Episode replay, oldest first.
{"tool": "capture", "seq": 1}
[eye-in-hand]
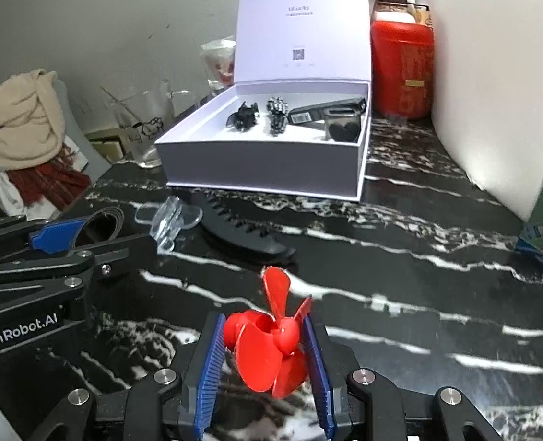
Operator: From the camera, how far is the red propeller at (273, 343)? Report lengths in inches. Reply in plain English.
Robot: Measured from the camera, the red propeller at (273, 343) is 3.8 in away.
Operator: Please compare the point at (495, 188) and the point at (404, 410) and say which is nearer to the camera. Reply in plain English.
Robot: Between the point at (495, 188) and the point at (404, 410), the lens is nearest to the point at (404, 410).
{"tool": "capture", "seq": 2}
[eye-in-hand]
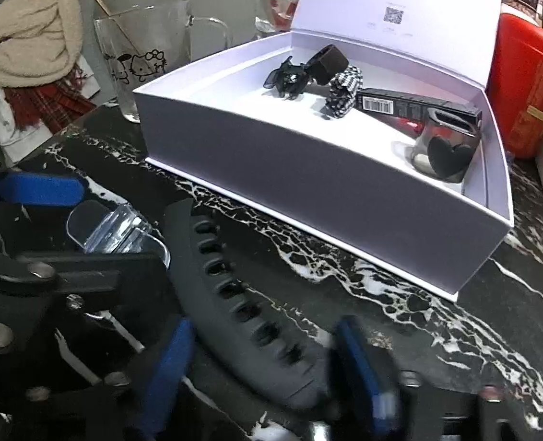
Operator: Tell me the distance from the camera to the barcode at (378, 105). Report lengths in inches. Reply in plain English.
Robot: The camera's distance to the barcode at (378, 105) comes out to 9.6 in.
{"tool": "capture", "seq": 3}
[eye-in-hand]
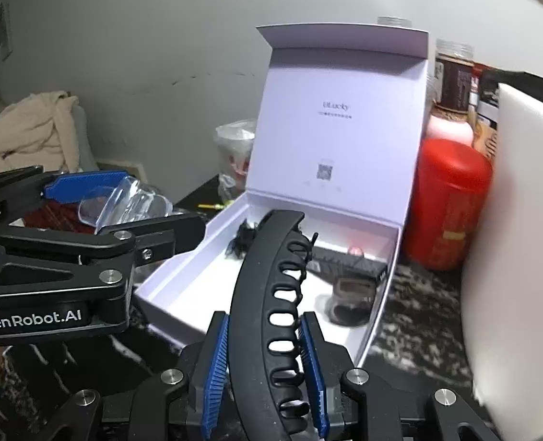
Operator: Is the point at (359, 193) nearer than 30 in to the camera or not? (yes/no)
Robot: Yes
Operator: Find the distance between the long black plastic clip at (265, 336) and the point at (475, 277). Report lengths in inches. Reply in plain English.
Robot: As the crow flies, the long black plastic clip at (265, 336) to the point at (475, 277) is 11.3 in.
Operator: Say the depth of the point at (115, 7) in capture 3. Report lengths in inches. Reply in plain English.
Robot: As far as I can tell, the point at (115, 7) in capture 3 is 24.9 in from the camera.
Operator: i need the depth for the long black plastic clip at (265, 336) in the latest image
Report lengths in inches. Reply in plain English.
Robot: The long black plastic clip at (265, 336) in the latest image sits 4.2 in from the camera.
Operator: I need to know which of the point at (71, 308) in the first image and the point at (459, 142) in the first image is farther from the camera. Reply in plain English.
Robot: Between the point at (71, 308) in the first image and the point at (459, 142) in the first image, the greater distance from the camera belongs to the point at (459, 142) in the first image.
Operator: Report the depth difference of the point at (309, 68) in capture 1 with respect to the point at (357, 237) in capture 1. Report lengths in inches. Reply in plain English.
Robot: The range offset of the point at (309, 68) in capture 1 beyond the point at (357, 237) in capture 1 is 6.9 in.
